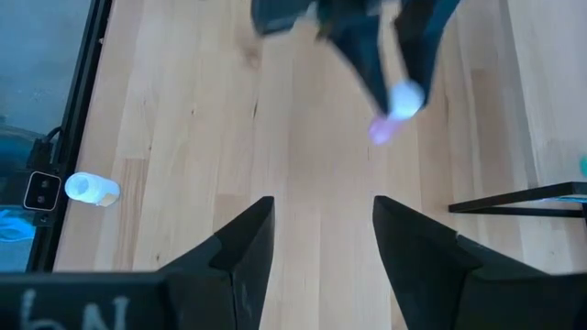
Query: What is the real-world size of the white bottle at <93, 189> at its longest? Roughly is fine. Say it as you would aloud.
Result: Sixty-four millimetres.
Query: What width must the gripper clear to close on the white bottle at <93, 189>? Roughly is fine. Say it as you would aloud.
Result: Thirty-three millimetres.
